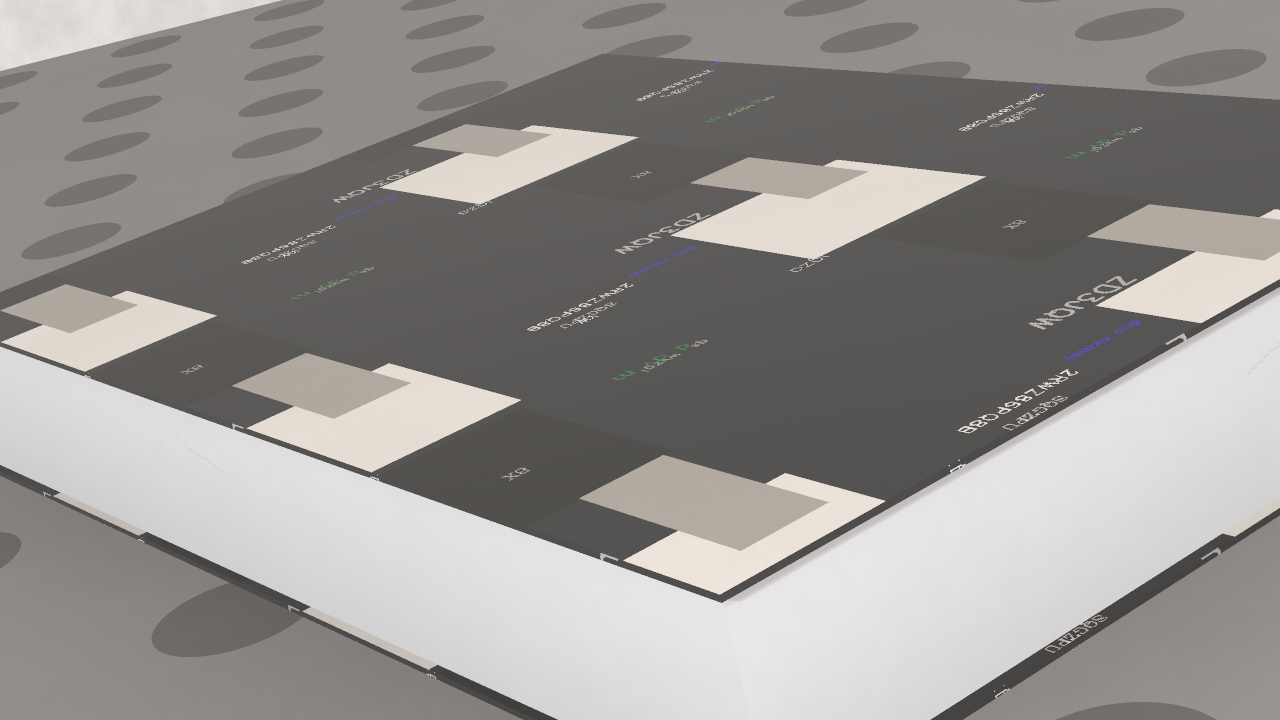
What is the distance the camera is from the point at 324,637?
1.103ft

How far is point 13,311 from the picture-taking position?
1.382 feet

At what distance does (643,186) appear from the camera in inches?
15.90

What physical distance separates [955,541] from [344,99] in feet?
1.40

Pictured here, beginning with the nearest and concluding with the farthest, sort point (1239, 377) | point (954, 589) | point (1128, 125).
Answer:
point (954, 589)
point (1239, 377)
point (1128, 125)

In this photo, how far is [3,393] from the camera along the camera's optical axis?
0.42 meters

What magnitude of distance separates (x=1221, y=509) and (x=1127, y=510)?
0.02 m

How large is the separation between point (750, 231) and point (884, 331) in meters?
0.06

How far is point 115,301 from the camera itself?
0.41 metres

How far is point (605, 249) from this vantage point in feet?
1.23

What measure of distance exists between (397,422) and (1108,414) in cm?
9.6

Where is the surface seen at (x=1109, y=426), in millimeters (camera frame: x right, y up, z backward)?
(56, -8, -286)

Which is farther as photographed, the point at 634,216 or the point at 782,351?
the point at 634,216

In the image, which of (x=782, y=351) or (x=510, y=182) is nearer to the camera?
(x=782, y=351)

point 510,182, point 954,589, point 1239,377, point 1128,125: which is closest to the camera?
point 954,589

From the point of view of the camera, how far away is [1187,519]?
297 millimetres

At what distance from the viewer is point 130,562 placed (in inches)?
14.94

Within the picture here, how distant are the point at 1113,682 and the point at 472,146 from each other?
21.7 centimetres

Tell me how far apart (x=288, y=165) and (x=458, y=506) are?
0.34 meters

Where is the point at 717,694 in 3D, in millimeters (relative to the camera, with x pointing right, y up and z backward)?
(8, -37, -262)

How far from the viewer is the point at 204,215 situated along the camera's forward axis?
17.91 inches

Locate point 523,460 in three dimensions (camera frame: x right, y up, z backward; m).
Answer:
(-0.015, -0.013, -0.299)
